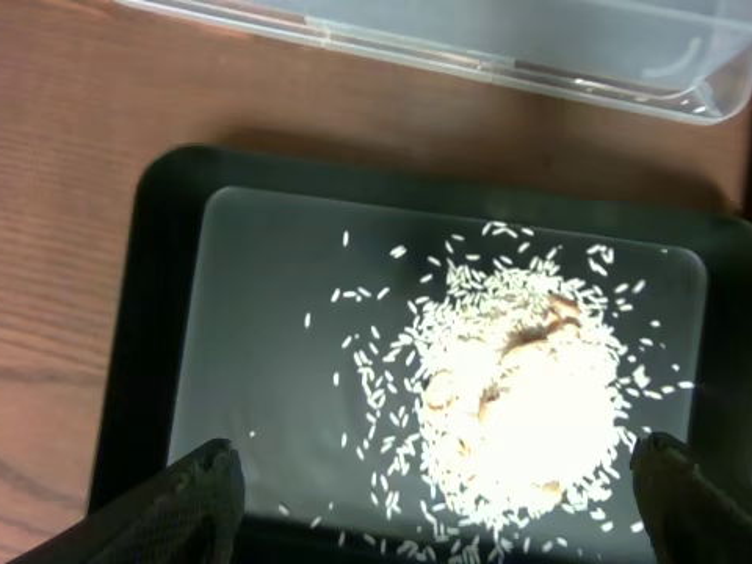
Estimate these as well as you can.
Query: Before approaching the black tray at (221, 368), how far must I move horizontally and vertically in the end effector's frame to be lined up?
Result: 104mm left, 76mm down
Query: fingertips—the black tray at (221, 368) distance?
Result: 186mm
